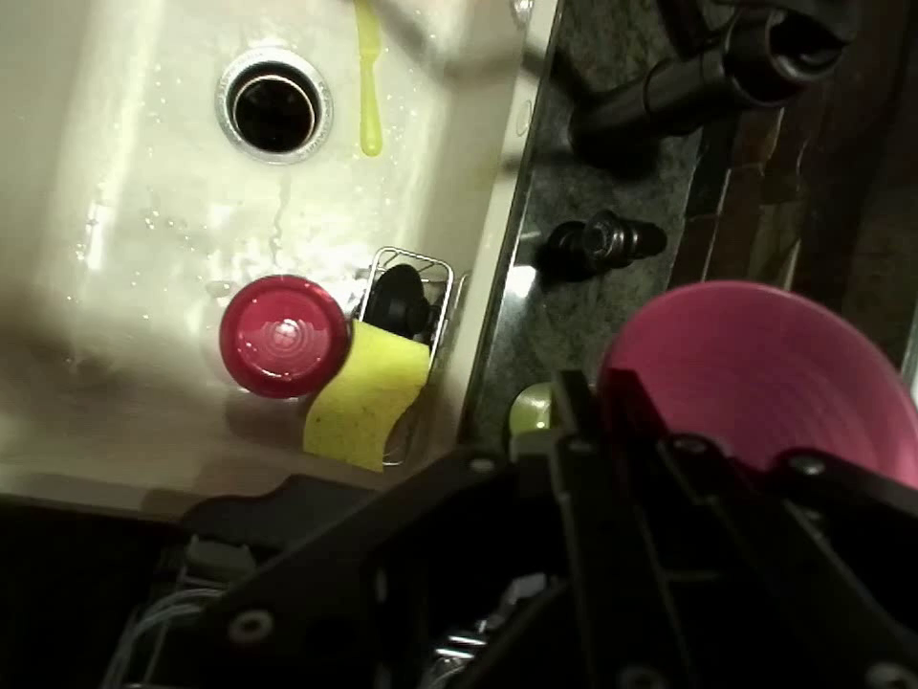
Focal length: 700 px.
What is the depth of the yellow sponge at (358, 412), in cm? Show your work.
True size: about 11.3 cm
Edges: (336, 459), (396, 336)
Size in pixels = sqrt((396 - 336)^2 + (459 - 336)^2) = 137 px
Depth = focal length * true size / size in pixels = 700 * 11.3 / 137 = 57.7 cm
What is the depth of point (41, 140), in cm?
61.3
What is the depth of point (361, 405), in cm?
58.0
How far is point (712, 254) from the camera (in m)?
0.538
